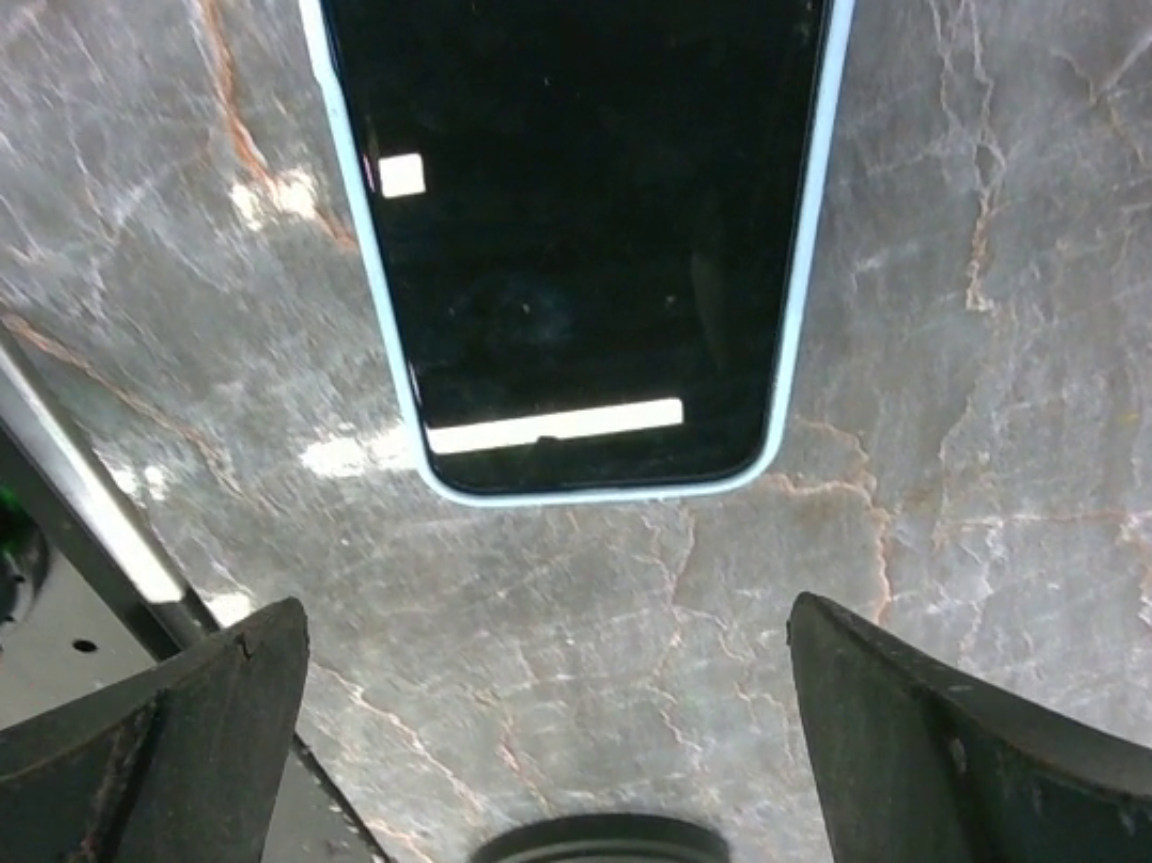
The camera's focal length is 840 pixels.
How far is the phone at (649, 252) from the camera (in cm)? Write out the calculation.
True size ≈ 7.5 cm
Endpoints: (364, 252), (811, 252)
Apparent size = 811 - 364 = 447 px
Distance = focal length × true size / apparent size = 840 × 7.5 / 447 = 14.1 cm
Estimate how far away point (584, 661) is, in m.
0.25
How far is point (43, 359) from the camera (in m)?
0.17
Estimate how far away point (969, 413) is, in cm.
18.3
